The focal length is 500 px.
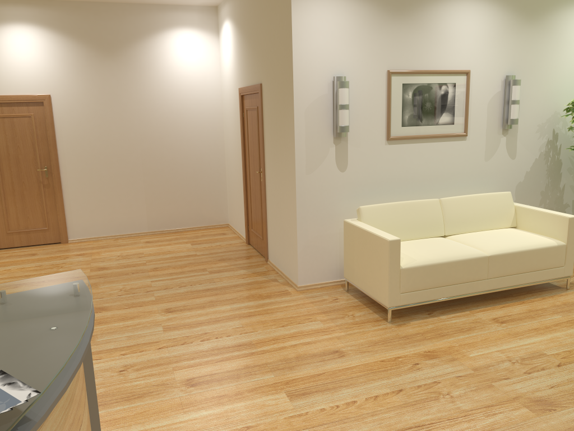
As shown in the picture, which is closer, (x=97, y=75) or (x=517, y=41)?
(x=517, y=41)

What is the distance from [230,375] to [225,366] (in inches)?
5.5

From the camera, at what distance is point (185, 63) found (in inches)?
291

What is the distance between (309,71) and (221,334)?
8.33ft

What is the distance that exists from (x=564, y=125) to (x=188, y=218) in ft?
17.5

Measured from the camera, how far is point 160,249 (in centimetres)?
682

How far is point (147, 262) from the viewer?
20.4ft

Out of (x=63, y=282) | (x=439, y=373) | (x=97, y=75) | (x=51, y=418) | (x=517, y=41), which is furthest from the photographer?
(x=97, y=75)

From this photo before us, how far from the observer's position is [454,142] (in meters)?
5.41

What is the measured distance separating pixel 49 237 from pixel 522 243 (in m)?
6.21

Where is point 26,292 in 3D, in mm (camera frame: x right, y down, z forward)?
(-1036, 306, 1974)

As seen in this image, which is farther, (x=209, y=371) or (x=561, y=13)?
(x=561, y=13)

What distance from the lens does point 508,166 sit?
18.7 feet

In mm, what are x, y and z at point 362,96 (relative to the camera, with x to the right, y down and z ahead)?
(750, -1185, 4946)

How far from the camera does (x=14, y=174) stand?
6.91 metres

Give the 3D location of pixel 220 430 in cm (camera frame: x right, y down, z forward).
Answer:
(-39, 125, 291)

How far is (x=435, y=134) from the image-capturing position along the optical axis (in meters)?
5.29

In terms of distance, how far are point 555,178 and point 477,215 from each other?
153 cm

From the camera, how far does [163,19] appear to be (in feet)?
23.5

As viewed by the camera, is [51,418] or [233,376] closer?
[51,418]

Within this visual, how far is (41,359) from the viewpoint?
1426 millimetres

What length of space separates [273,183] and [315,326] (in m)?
1.90

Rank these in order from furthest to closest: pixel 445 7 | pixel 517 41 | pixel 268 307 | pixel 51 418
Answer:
pixel 517 41
pixel 445 7
pixel 268 307
pixel 51 418
